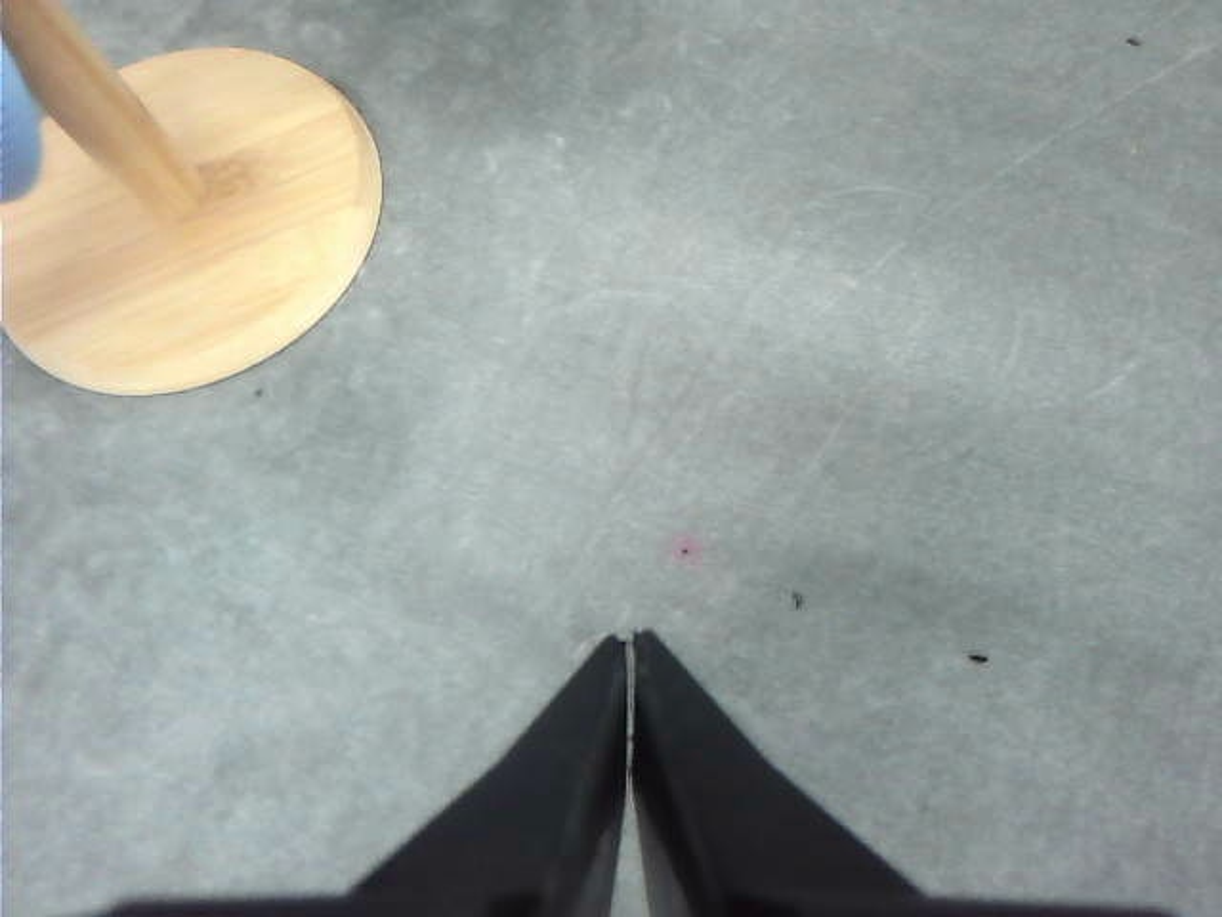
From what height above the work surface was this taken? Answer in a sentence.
It's 10.4 inches up.

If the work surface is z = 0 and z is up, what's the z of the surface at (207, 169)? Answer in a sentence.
It's 0.6 inches up.

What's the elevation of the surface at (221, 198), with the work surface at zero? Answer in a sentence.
It's 0.6 inches up.

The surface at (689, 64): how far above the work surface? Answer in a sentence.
It's 0.0 inches up.

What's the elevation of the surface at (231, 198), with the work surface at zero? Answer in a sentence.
Its height is 0.6 inches.

